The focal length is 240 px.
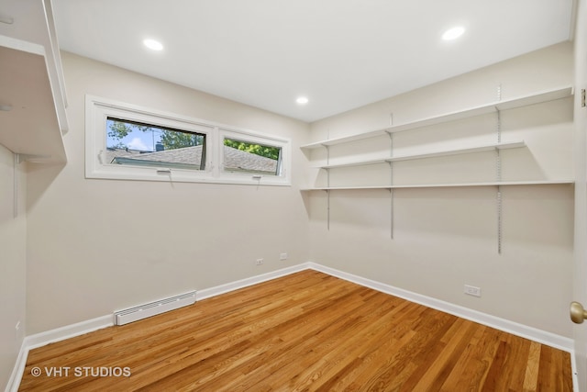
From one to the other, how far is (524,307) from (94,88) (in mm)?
4595

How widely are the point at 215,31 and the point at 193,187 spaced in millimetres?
1694

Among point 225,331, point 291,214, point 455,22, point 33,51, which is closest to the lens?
point 33,51

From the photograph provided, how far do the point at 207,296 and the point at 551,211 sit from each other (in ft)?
12.0

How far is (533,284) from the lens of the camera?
7.20 ft

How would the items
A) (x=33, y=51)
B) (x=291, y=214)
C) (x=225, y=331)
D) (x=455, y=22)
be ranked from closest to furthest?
(x=33, y=51), (x=455, y=22), (x=225, y=331), (x=291, y=214)

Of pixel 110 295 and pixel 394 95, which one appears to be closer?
pixel 110 295

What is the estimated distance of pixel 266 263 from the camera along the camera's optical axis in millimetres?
3682

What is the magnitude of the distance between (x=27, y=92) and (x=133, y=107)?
2.05 m

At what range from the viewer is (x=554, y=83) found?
2121 millimetres

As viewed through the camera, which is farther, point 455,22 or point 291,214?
point 291,214

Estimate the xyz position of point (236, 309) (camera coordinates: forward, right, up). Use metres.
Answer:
(2.72, -0.65, -1.29)

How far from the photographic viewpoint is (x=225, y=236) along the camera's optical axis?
10.6ft

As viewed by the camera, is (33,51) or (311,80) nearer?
(33,51)

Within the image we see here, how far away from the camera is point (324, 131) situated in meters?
4.13

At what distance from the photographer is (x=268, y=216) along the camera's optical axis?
12.2 feet

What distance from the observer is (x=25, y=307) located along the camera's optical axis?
6.50 ft

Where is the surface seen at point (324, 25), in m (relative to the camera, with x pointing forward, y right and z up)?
(1.90, 0.24, 1.36)

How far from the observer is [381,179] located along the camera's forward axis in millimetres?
3334

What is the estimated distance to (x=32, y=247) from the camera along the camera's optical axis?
2.04 meters

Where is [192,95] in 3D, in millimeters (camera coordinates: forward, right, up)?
(2990, -1266, 1260)

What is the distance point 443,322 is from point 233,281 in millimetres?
2520

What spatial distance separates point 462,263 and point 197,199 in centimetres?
313
